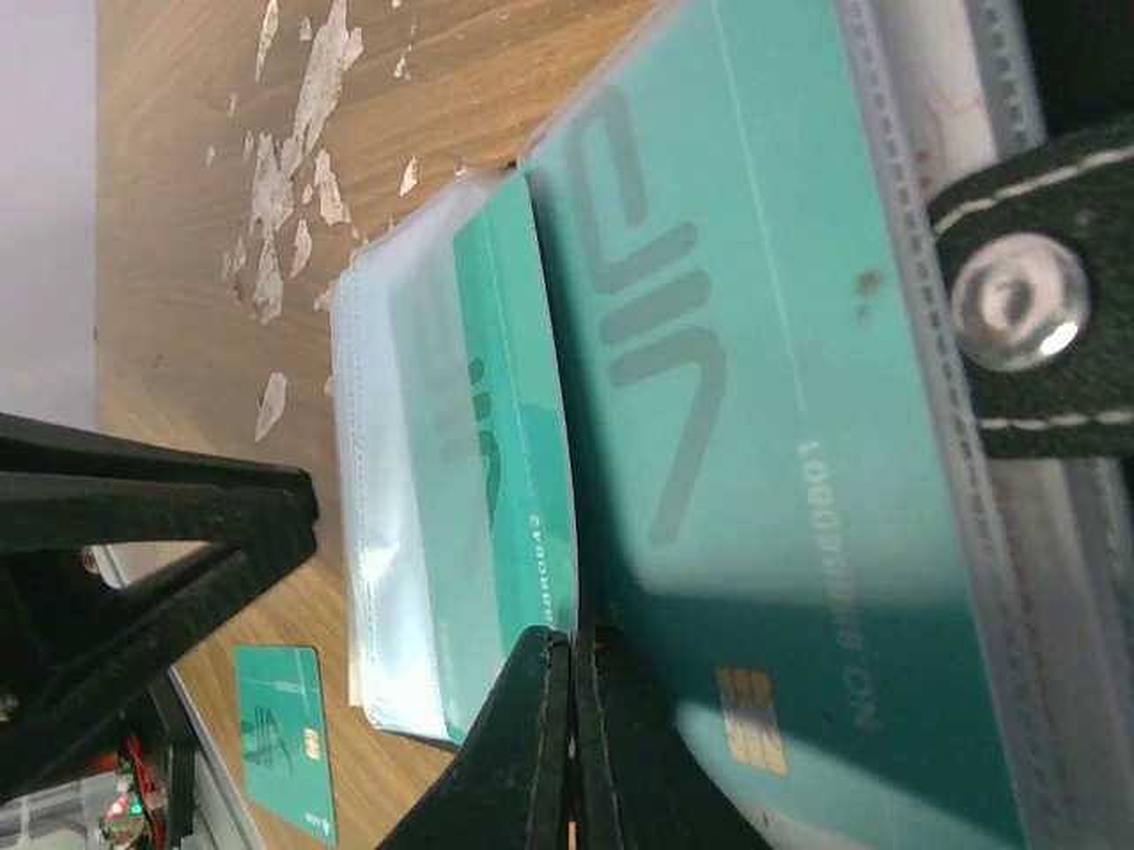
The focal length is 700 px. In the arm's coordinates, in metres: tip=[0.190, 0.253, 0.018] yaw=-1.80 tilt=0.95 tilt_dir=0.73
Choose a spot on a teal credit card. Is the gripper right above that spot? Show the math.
Teal credit card: pixel (769, 539)
Going straight down, the gripper lands at: (573, 665)
Offset right in the picture ≈ 0.034 m
Offset up in the picture ≈ 0.021 m
Picture right, in the arm's axes = (cos(yaw), sin(yaw)) = (cos(-1.80), sin(-1.80)) = (-0.227, -0.974)
Picture up, in the arm's axes = (-sin(yaw), cos(yaw)) = (0.974, -0.227)
Move = offset right · picture right + offset up · picture up = 0.034 · (-0.227, -0.974) + 0.021 · (0.974, -0.227) = (0.013, -0.038) m
Target = tip + move = (0.190, 0.253) + (0.013, -0.038) = (0.203, 0.215) m
Distance to move = √(0.013² + (-0.038)²) = 0.040 m
Lined up (within 0.02 m)? 0.040 ≥ 0.02, so no
